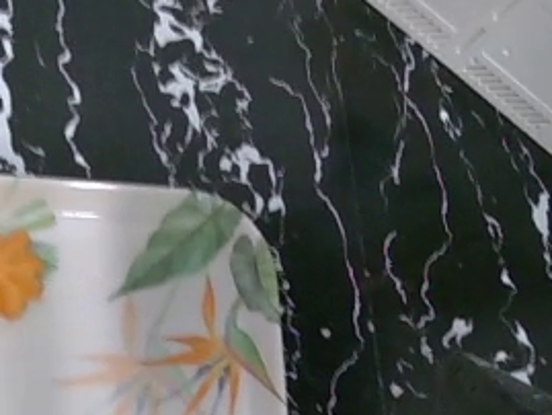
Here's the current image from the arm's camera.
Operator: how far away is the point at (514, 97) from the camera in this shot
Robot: The point at (514, 97) has a depth from the camera of 50.1 cm.
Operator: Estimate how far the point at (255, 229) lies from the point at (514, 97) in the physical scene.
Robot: The 3D distance between the point at (514, 97) and the point at (255, 229) comes to 19.9 cm.
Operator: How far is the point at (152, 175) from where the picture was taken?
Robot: The point at (152, 175) lies at roughly 41.1 cm from the camera.
